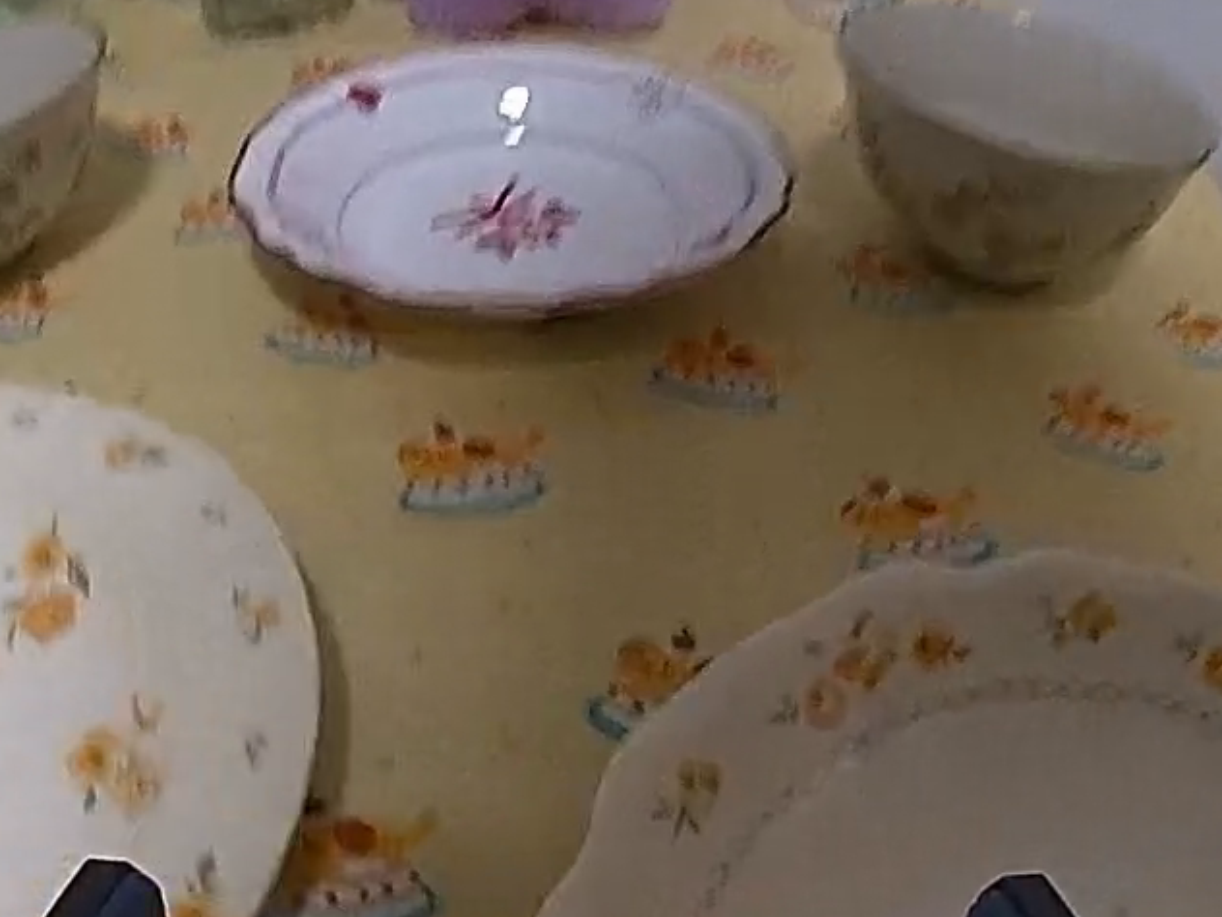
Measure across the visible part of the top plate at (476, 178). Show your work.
True size ≈ 17.5 cm
Opposite edges: (232, 177), (791, 177)
Size in the image = 791 - 232 = 559 px
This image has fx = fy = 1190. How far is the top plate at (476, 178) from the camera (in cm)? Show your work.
Distance from the camera = focal length × true size / size in the image = 1190 × 17.5 / 559 = 37.3 cm
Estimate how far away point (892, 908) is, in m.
0.21
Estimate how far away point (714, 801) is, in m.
0.21
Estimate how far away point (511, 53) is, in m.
0.42
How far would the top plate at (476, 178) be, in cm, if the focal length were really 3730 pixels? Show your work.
Distance from the camera = focal length × true size / size in the image = 3730 × 17.5 / 559 = 116.8 cm
